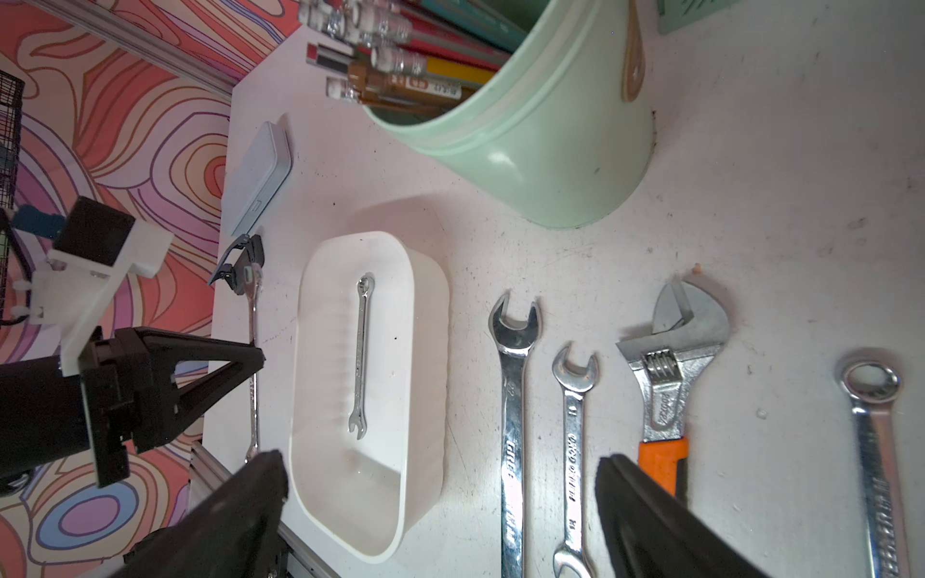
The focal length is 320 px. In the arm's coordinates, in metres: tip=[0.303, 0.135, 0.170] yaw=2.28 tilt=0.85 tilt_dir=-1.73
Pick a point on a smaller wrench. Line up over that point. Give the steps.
Smaller wrench: at (361, 358)
Where the gripper would land: (588, 398)
Gap right in the picture: about -0.241 m
Gap up in the picture: about 0.017 m
Picture right, in the arm's axes = (cos(yaw), sin(yaw)) = (cos(2.28), sin(2.28)) = (-0.651, 0.759)
Picture up, in the arm's axes = (-sin(yaw), cos(yaw)) = (-0.759, -0.651)
Move = gap right * picture right + gap up * picture up = -0.241 * (-0.651, 0.759) + 0.017 * (-0.759, -0.651) = (0.144, -0.194) m
Goal = tip + move = (0.303, 0.135) + (0.144, -0.194) = (0.447, -0.059) m
Distance to move = sqrt(0.144^2 + (-0.194)^2) = 0.242 m
Lined up to begin with (within 0.02 m)? 0.242 >= 0.02, so no
